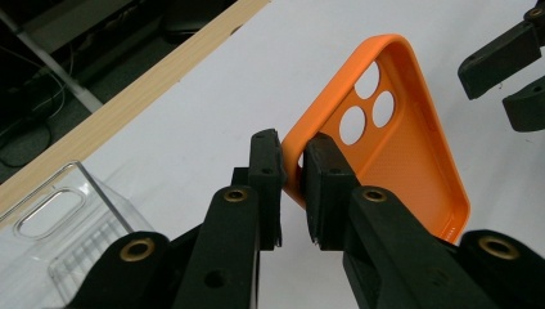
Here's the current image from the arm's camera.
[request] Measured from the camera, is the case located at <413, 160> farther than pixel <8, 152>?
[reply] No.
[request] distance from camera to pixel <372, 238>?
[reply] 0.060 metres.
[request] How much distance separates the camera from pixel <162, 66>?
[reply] 0.450 metres.
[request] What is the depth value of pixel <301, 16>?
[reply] 0.418 metres.
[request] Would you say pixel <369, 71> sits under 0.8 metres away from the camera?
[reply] Yes.
